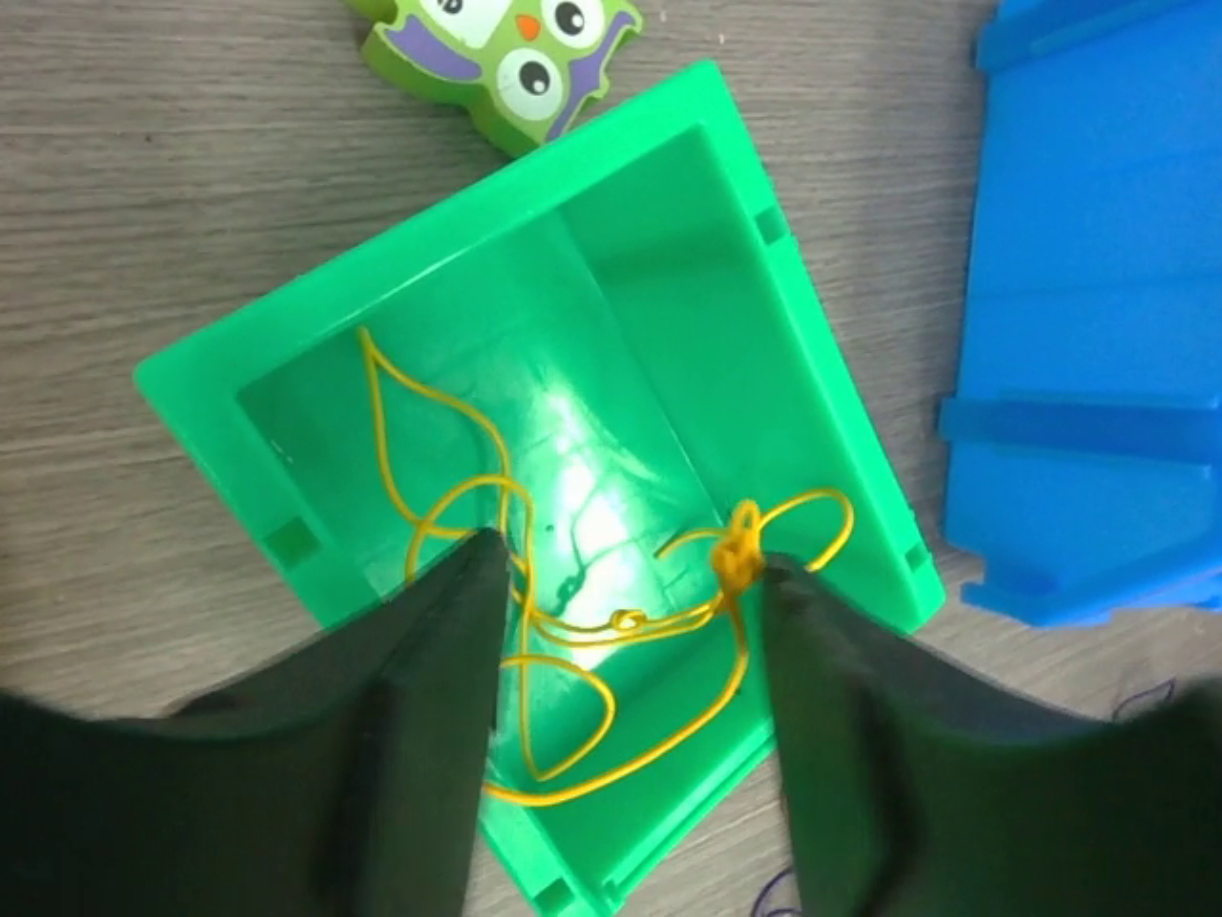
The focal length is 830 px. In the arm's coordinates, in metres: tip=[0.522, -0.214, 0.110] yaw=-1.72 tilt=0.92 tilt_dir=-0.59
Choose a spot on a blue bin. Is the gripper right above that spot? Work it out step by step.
Blue bin: at (1203, 409)
Going straight down, the gripper lands at: (478, 508)
Offset right in the image ≈ 0.176 m
Offset up in the image ≈ 0.027 m
Image right, in the arm's axes = (cos(yaw), sin(yaw)) = (cos(-1.72), sin(-1.72)) = (-0.149, -0.989)
Image up, in the arm's axes = (-sin(yaw), cos(yaw)) = (0.989, -0.149)
Move = offset right × image right + offset up × image up = 0.176 × (-0.149, -0.989) + 0.027 × (0.989, -0.149) = (0.000, -0.178) m
Target = tip + move = (0.522, -0.214) + (0.000, -0.178) = (0.522, -0.392) m
Length of the move = √(0.000² + (-0.178)²) = 0.178 m
Lined up (within 0.02 m)? 0.178 ≥ 0.02, so no
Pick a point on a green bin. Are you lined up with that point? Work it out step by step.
Green bin: at (590, 297)
Going straight down, the gripper lands at: (478, 508)
Offset right in the image ≈ 0.034 m
Offset up in the image ≈ 0.060 m
Image right, in the arm's axes = (cos(yaw), sin(yaw)) = (cos(-1.72), sin(-1.72)) = (-0.149, -0.989)
Image up, in the arm's axes = (-sin(yaw), cos(yaw)) = (0.989, -0.149)
Move = offset right × image right + offset up × image up = 0.034 × (-0.149, -0.989) + 0.060 × (0.989, -0.149) = (0.054, -0.043) m
Target = tip + move = (0.522, -0.214) + (0.054, -0.043) = (0.576, -0.257) m
Length of the move = √(0.054² + (-0.043)²) = 0.069 m
Lined up (within 0.02 m)? 0.069 ≥ 0.02, so no
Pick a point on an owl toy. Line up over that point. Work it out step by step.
Owl toy: at (505, 58)
Going straight down, the gripper lands at: (478, 508)
Offset right in the image ≈ 0.002 m
Offset up in the image ≈ 0.114 m
Image right, in the arm's axes = (cos(yaw), sin(yaw)) = (cos(-1.72), sin(-1.72)) = (-0.149, -0.989)
Image up, in the arm's axes = (-sin(yaw), cos(yaw)) = (0.989, -0.149)
Move = offset right × image right + offset up × image up = 0.002 × (-0.149, -0.989) + 0.114 × (0.989, -0.149) = (0.112, -0.019) m
Target = tip + move = (0.522, -0.214) + (0.112, -0.019) = (0.634, -0.233) m
Length of the move = √(0.112² + (-0.019)²) = 0.114 m
Already lined up (within 0.02 m)? 0.114 ≥ 0.02, so no
